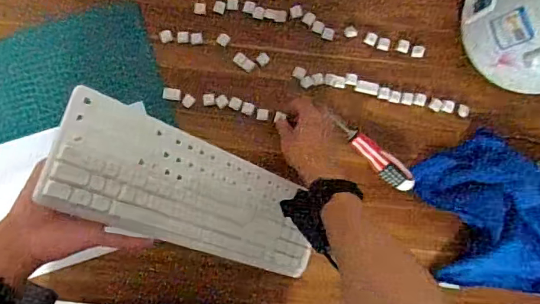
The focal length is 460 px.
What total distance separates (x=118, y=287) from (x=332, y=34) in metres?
0.516

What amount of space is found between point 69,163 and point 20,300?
13.6cm

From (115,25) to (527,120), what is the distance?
0.665 meters

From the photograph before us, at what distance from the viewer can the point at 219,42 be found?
74.1 cm

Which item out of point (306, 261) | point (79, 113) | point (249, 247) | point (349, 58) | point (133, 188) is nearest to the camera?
point (79, 113)

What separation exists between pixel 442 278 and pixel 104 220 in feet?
1.792

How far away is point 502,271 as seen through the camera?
76.5 cm

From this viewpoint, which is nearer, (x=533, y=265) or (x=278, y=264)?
(x=278, y=264)

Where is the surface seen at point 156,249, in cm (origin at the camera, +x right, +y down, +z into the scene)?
(-16.1, 13.7, 64.2)

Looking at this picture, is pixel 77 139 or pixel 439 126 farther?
pixel 439 126

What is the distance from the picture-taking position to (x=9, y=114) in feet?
2.227

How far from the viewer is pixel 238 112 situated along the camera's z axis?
0.736 metres

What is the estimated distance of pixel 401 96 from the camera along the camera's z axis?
79.5cm

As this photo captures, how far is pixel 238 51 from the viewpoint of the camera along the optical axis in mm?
749

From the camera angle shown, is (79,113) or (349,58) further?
(349,58)

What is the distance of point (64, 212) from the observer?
44.9cm

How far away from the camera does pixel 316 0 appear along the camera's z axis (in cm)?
77.3

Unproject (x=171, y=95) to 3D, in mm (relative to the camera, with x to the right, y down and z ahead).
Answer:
(-158, -89, 721)

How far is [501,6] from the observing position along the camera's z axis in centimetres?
71.2

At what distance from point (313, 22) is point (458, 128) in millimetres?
295

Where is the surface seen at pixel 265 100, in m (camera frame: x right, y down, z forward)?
(-0.011, -0.083, 0.742)

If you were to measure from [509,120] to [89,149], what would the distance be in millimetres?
657

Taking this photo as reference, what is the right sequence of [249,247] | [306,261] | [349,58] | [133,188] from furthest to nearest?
1. [349,58]
2. [306,261]
3. [249,247]
4. [133,188]
